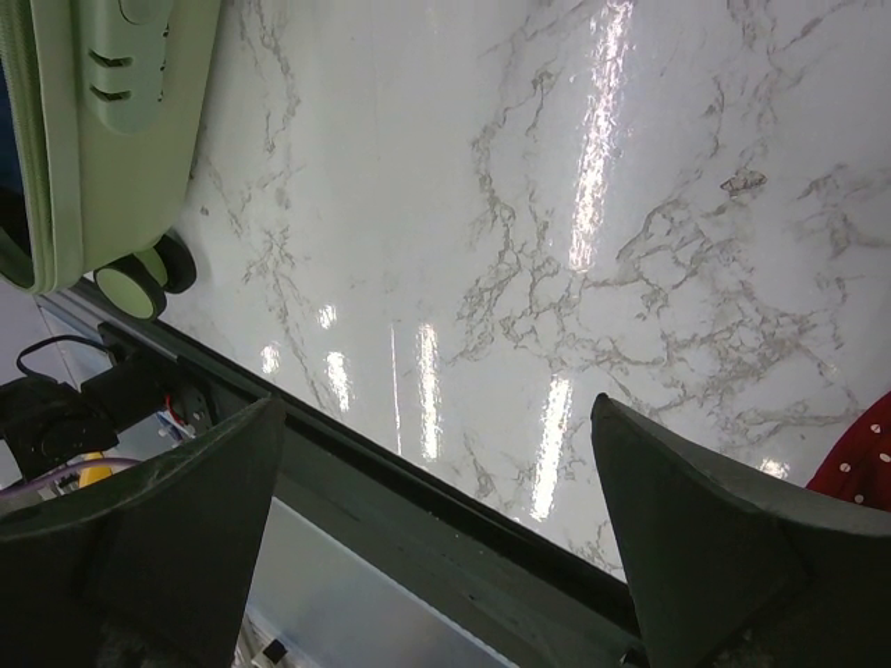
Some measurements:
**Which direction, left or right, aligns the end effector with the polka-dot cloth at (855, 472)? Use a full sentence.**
With respect to the fingers, the polka-dot cloth at (855, 472) is located on the right.

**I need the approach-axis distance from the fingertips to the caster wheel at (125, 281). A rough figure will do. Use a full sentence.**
Along the tool axis, the caster wheel at (125, 281) sits beyond the tool tip by 20 cm.

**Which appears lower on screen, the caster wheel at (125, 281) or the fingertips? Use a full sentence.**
The fingertips are lower in the shot.

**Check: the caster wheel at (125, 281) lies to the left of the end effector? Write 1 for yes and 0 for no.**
1

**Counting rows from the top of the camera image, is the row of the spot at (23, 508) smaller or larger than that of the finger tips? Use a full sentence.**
The row number is larger for the spot at (23, 508).

